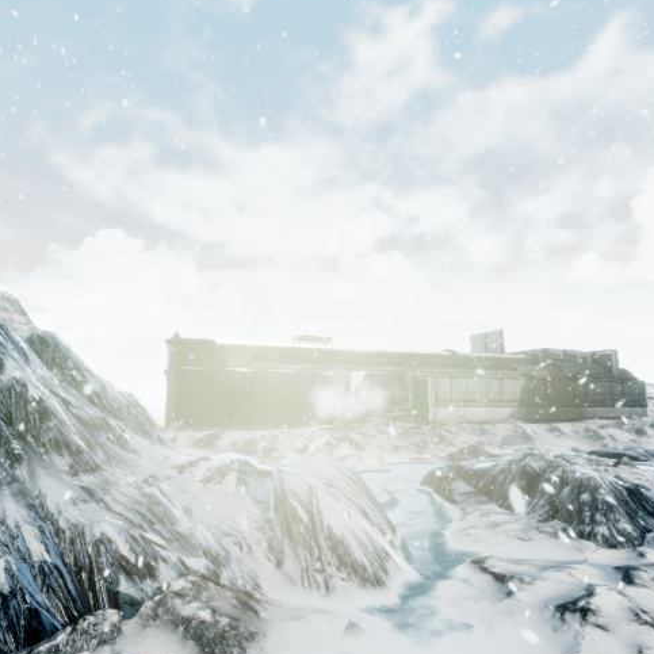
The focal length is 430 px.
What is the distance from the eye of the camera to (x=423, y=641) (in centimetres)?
444

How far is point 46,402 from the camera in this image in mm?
5742

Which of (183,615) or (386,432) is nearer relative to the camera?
(183,615)

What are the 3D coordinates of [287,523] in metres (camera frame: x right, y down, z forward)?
(-0.55, 2.72, 5.79)

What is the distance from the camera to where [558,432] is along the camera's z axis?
22768 millimetres

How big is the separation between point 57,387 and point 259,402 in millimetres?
13505

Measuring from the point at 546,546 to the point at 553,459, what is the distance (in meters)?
3.09

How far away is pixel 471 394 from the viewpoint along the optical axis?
2626 centimetres

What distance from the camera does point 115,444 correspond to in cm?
716

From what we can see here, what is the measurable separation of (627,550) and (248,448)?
10827mm

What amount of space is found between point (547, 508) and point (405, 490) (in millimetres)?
5036

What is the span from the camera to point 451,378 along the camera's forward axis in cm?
2585

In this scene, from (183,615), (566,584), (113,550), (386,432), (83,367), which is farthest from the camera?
(386,432)

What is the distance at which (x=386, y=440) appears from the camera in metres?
18.3

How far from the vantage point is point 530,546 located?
7.04 m

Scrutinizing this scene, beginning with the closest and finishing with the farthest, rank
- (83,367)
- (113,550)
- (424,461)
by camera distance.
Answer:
(113,550)
(83,367)
(424,461)

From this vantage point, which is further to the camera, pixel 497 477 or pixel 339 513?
pixel 497 477

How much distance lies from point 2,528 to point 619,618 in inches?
253

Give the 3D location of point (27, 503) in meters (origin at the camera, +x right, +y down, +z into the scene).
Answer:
(-3.40, 2.01, 4.61)

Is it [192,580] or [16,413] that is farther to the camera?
[16,413]

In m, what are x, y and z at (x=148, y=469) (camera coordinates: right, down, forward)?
(-2.97, 2.38, 6.88)

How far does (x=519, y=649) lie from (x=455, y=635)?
63 centimetres

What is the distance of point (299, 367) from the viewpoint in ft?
74.3
